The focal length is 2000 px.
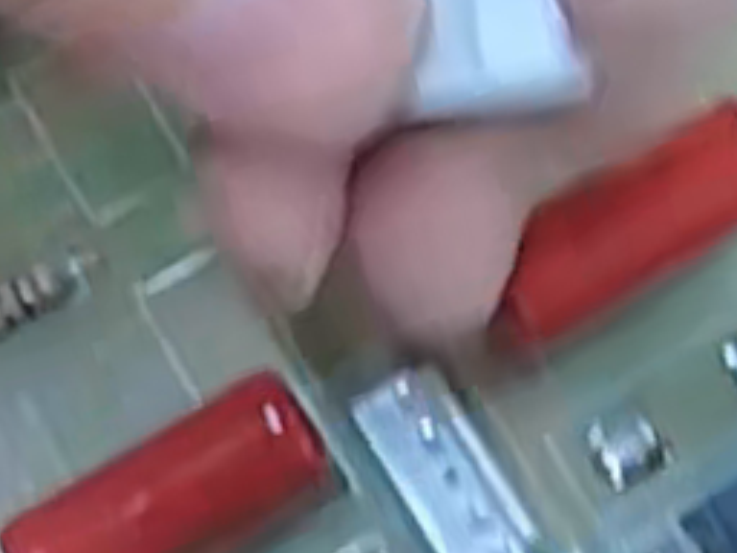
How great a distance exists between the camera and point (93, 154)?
186mm

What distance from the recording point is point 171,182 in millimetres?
186

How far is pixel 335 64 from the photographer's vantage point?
0.131 metres

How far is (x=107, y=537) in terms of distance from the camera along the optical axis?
164 mm

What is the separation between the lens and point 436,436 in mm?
177

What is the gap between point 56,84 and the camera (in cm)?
18.8

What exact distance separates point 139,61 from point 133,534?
1.92 inches

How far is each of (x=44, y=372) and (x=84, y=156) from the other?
0.80 inches

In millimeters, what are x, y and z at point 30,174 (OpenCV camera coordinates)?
(-32, -10, 187)

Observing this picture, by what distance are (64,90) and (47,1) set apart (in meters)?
0.062

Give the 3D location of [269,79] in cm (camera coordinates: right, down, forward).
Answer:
(-0.6, -1.3, 13.1)

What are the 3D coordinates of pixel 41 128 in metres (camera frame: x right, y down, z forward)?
(-0.031, -0.014, 0.187)

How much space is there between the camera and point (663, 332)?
18.3 cm

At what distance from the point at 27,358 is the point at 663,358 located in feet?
0.192

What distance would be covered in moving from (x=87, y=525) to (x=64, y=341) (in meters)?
0.027

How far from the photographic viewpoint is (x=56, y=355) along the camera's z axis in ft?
0.607

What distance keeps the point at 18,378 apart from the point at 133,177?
0.070 ft

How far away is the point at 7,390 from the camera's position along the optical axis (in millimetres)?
184
